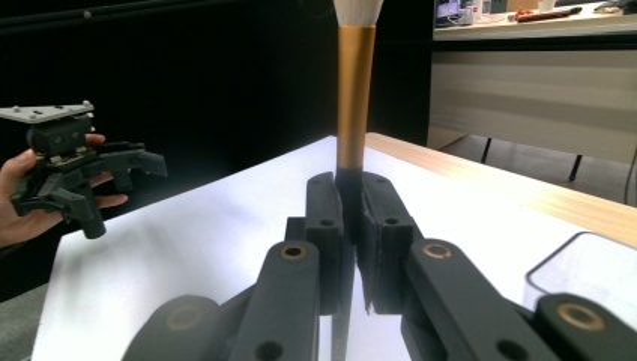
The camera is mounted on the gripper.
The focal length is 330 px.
The surface at (x=496, y=176) and the held brush at pixel (x=355, y=91) are 468 millimetres apart.
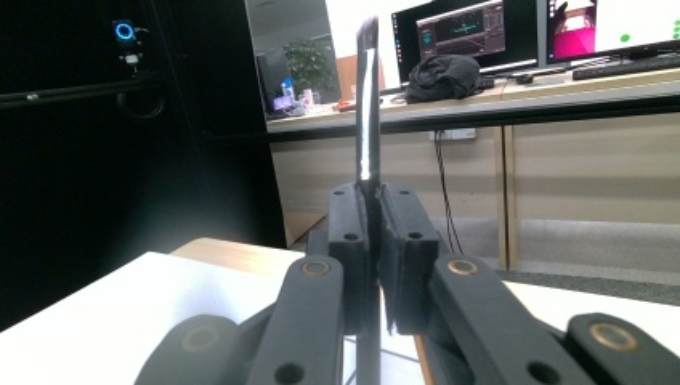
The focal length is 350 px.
The dark rod at pixel (x=366, y=105) and the surface at (x=66, y=235) are 1474 millimetres apart.
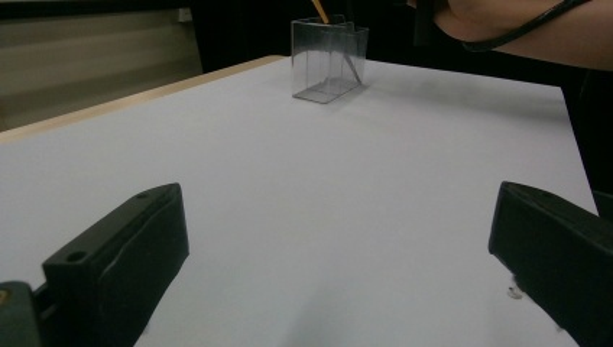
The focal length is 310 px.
The surface at (x=162, y=68) and the surface at (x=51, y=194) are 1625 millimetres apart.
